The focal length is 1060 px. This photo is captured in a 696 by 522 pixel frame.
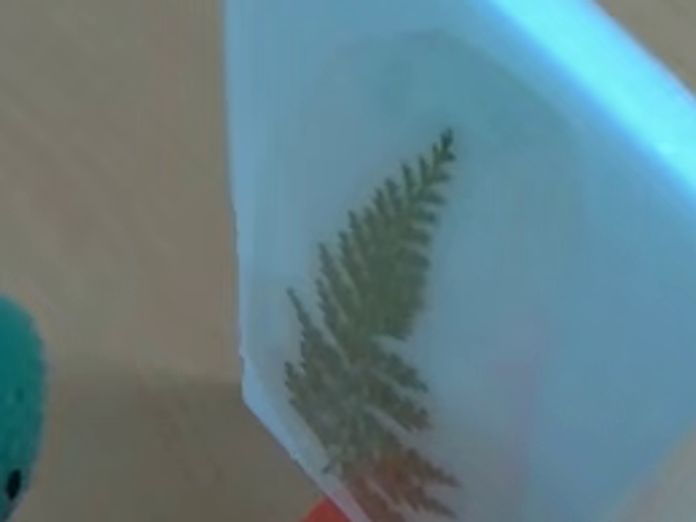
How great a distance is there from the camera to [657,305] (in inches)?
2.94

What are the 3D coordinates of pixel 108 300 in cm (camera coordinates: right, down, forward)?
(-4.0, 0.7, 18.5)

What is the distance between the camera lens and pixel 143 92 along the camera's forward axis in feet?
0.676

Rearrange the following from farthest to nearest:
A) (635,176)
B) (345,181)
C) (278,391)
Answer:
(278,391)
(345,181)
(635,176)

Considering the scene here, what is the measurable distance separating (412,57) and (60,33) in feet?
0.483

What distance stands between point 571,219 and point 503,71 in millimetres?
12

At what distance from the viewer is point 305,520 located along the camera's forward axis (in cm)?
16.7

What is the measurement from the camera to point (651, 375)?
0.263ft

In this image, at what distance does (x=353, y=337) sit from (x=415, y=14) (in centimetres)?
5.1

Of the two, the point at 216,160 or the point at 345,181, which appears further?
the point at 216,160

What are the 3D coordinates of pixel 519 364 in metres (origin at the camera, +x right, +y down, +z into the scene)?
(0.016, 0.010, 0.095)

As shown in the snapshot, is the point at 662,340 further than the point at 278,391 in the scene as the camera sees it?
No

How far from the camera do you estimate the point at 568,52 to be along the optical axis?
0.068m

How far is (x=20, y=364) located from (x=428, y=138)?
65 millimetres

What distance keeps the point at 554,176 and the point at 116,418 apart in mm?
117

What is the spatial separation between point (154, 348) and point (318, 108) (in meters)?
0.095

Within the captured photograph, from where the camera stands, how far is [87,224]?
192 millimetres

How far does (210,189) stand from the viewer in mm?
196

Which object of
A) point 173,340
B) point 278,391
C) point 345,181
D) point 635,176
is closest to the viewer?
point 635,176

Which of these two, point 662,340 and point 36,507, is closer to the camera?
point 662,340

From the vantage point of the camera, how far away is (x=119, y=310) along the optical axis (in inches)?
7.26

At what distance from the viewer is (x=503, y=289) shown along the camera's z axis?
8.9 cm

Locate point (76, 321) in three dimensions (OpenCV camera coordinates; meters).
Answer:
(-0.045, 0.010, 0.183)
